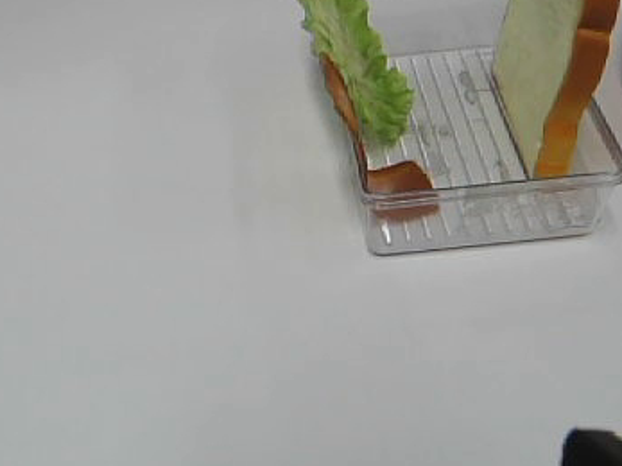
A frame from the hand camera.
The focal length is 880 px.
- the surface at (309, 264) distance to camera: 472 millimetres.
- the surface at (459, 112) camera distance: 557 millimetres.
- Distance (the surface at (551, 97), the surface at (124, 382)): 262 millimetres.
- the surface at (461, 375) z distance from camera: 424 millimetres.
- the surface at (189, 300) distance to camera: 455 millimetres.
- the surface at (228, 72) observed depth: 585 millimetres.
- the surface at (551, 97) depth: 472 millimetres.
